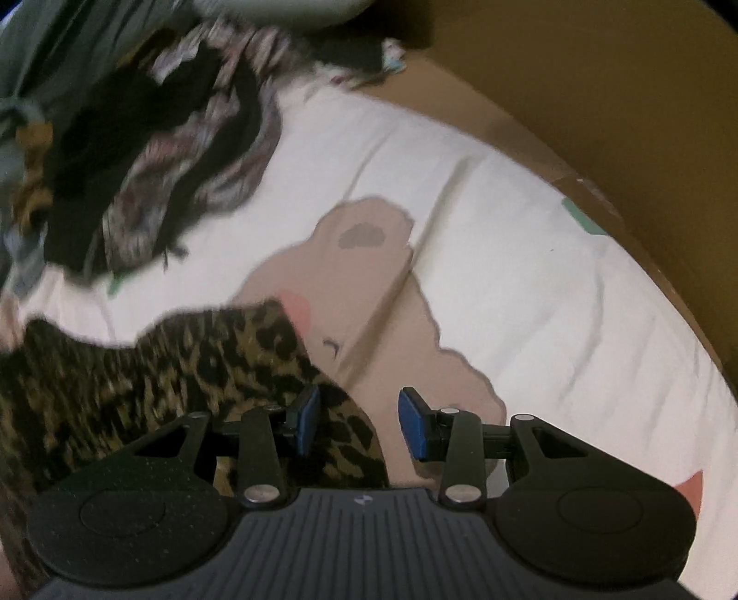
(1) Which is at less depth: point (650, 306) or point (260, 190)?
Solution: point (650, 306)
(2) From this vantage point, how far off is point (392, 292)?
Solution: about 8.2 inches
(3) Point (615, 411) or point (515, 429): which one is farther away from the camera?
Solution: point (615, 411)
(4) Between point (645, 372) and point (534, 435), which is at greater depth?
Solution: point (645, 372)
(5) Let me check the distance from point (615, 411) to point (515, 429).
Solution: about 4.9 inches
